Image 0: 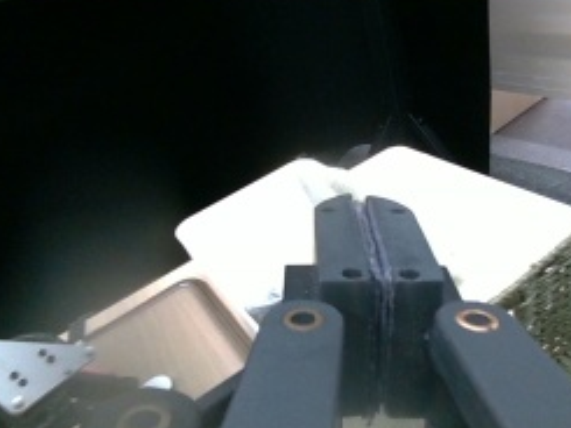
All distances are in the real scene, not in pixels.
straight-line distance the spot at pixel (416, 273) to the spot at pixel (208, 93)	1.42 meters.
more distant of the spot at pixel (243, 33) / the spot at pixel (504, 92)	The spot at pixel (504, 92).
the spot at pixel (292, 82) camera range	1.56 meters.
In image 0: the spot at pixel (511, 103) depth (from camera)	1.95 meters.
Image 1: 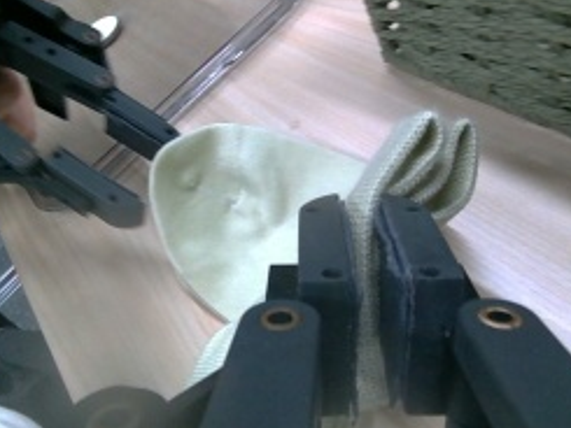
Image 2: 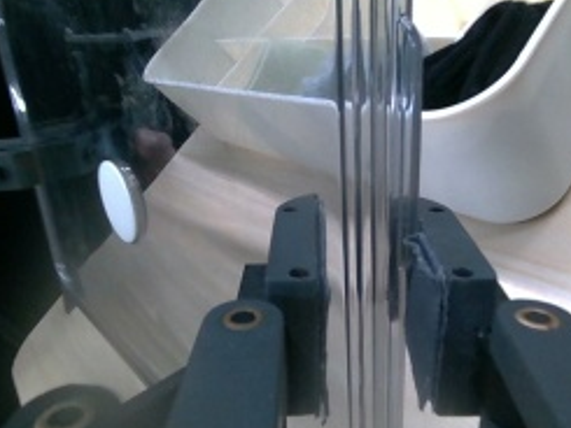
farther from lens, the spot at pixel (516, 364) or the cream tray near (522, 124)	The cream tray near (522, 124).
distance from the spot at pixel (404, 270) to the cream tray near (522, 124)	0.10 meters.
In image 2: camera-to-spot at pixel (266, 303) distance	0.07 meters.
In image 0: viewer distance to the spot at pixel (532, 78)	1.60 meters.
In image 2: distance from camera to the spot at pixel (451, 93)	0.17 meters.
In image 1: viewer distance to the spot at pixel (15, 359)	0.34 meters.
